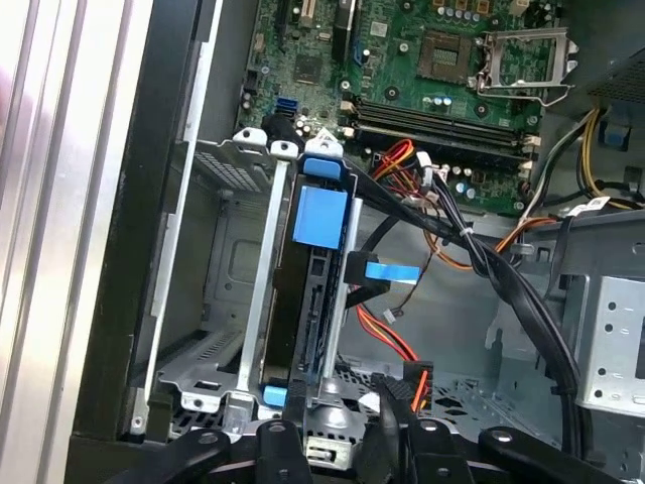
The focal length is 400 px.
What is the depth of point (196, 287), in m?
0.296
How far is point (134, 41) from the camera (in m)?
0.345
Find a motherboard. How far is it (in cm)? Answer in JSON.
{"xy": [366, 75], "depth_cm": 32.7}
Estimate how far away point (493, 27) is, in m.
0.331
